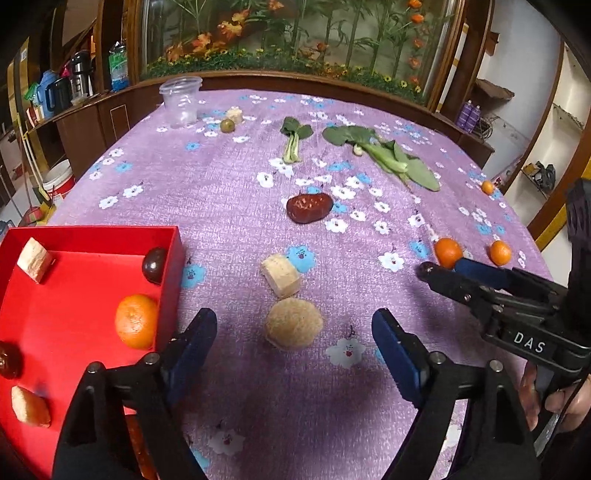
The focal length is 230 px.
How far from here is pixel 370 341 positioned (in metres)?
0.14

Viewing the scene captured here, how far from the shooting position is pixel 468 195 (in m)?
0.33

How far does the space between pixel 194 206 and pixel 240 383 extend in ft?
0.53

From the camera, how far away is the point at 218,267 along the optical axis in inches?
6.55

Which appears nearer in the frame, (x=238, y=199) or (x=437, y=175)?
(x=238, y=199)

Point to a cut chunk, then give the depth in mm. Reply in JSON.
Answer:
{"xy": [280, 275], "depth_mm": 140}

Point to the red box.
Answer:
(88, 237)

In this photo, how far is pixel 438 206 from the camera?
0.891ft

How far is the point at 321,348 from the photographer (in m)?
0.14

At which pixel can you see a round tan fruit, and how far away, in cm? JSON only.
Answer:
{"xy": [293, 329], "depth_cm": 12.3}

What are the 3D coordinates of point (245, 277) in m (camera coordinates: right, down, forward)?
(-0.036, 0.021, 0.164)

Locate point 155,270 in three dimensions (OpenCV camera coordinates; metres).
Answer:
(-0.091, 0.014, 0.128)

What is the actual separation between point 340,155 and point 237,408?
0.32 m

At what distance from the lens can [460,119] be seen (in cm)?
101.7

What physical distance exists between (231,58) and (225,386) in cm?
134.0

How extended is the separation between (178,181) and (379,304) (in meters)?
0.24

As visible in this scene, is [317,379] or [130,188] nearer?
[317,379]

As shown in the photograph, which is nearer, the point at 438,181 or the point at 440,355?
the point at 440,355

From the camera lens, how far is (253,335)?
13.8 cm

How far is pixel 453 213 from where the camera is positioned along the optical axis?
10.71 inches
